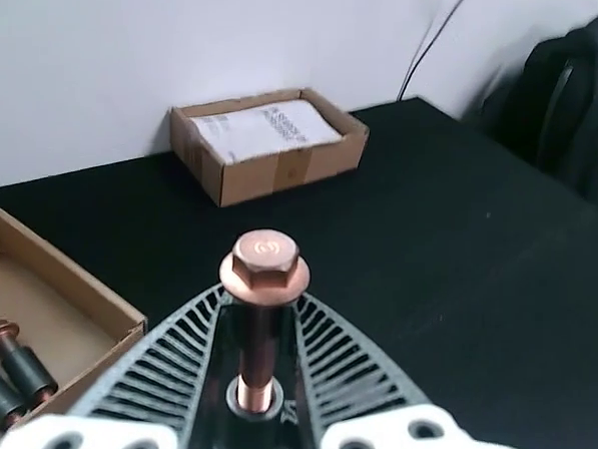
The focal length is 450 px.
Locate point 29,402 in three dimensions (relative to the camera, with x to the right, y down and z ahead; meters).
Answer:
(-0.148, 0.097, 0.251)

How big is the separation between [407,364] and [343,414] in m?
0.27

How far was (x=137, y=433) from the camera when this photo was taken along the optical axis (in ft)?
0.24

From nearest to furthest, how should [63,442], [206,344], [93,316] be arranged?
[63,442] → [206,344] → [93,316]

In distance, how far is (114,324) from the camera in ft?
0.94

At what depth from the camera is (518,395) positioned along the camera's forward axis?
341mm

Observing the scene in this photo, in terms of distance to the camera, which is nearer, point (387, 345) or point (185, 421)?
point (185, 421)

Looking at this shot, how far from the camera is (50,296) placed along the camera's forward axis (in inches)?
11.87

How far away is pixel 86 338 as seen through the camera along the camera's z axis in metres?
0.29

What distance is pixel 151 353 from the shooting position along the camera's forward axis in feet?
0.34

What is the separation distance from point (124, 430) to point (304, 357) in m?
0.04

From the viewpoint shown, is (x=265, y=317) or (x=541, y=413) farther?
(x=541, y=413)

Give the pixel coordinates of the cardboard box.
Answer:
[79,284]

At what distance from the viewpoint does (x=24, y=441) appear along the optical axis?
7.3cm

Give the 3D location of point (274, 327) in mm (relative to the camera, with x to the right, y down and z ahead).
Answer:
(-6, 27, 118)

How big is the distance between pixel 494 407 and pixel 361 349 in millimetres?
276

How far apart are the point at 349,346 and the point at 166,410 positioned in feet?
0.13

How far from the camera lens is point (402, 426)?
77 millimetres

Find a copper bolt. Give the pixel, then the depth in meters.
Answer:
[263, 266], 0.113 meters
